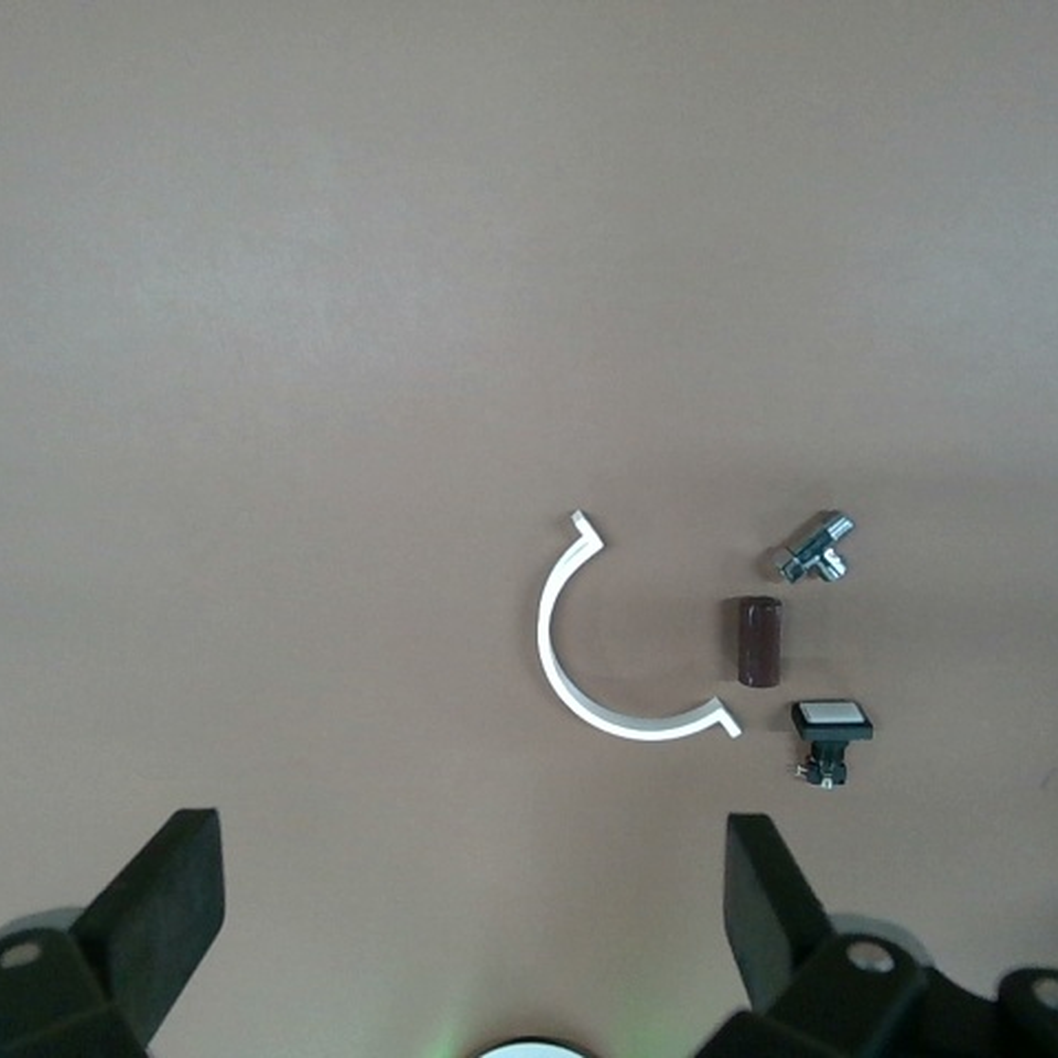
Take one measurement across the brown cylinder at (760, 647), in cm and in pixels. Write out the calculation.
True span: about 6.4 cm
Opposite edges: (760, 598), (760, 686)
Span in the image = 686 - 598 = 88 px
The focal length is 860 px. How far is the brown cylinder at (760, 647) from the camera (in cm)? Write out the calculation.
Distance from the camera = focal length * true span / span in the image = 860 * 6.4 / 88 = 62.5 cm
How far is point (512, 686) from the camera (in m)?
0.642
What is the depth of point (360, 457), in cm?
61.2
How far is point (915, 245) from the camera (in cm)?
57.2
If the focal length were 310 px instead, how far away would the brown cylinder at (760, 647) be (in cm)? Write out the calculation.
Distance from the camera = focal length * true span / span in the image = 310 * 6.4 / 88 = 22.5 cm
